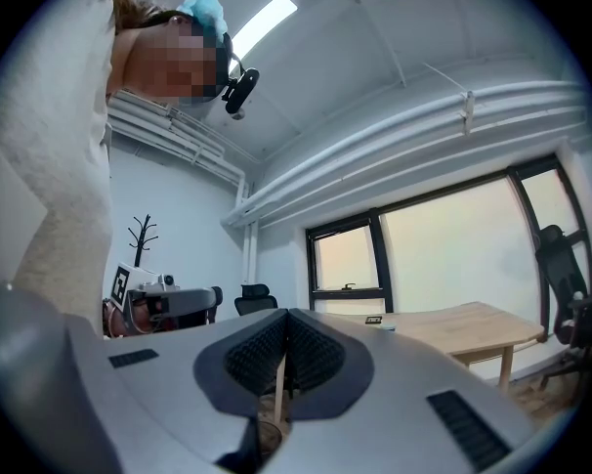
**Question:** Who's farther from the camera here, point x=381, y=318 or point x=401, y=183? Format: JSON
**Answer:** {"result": "point x=401, y=183"}

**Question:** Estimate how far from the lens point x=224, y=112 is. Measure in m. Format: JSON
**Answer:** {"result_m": 1.65}

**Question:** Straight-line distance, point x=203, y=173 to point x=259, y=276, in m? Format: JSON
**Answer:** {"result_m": 1.98}

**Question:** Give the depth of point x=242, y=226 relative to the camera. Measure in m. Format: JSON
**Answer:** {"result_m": 2.36}

